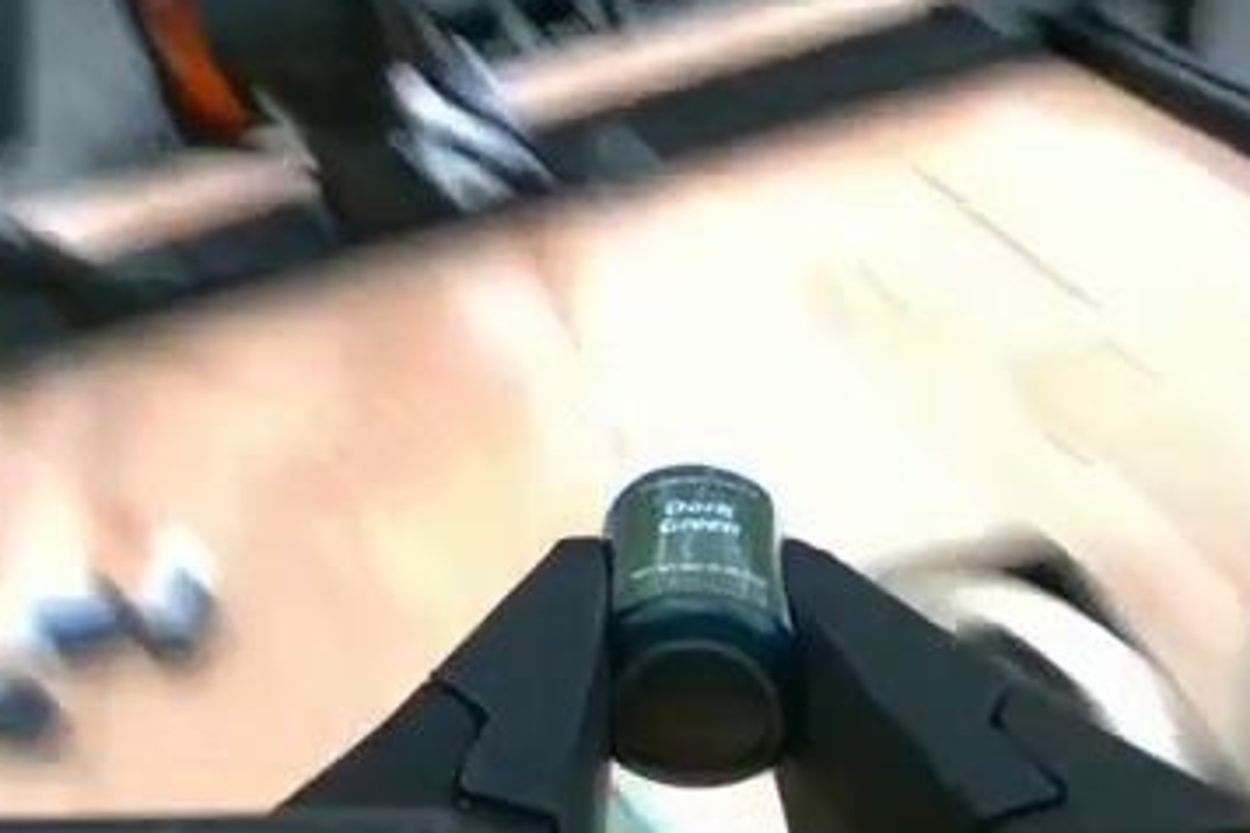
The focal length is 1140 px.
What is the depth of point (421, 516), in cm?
38.8
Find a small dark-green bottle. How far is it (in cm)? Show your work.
Position in the image: (695, 614)
Opposite edges: (609, 627), (794, 624)
Apparent span = √((794 - 609)² + (627 - 624)²) = 185 px
Actual span ≈ 1.4 cm
Depth = focal length · actual span / apparent span = 1140 · 1.4 / 185 = 8.6 cm
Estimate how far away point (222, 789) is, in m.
0.315
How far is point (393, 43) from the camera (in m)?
0.505
